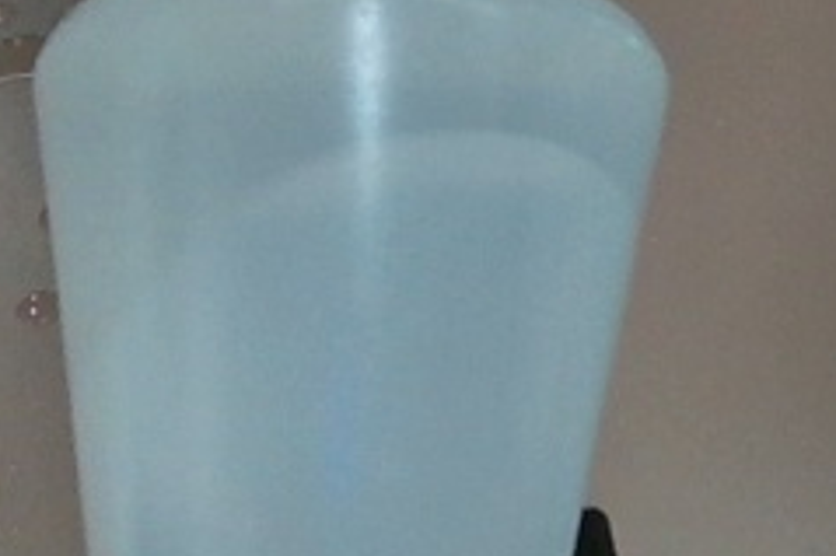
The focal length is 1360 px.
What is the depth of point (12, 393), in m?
0.390
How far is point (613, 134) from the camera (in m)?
0.137
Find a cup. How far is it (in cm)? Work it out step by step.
Location: (348, 169)
Edge pixels: (75, 428), (596, 428)
Size in pixels = 596 − 75 = 521 px
Physical size ≈ 5.0 cm
Depth = focal length × physical size ÷ size in pixels = 1360 × 5.0 ÷ 521 = 13.1 cm
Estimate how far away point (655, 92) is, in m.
0.146
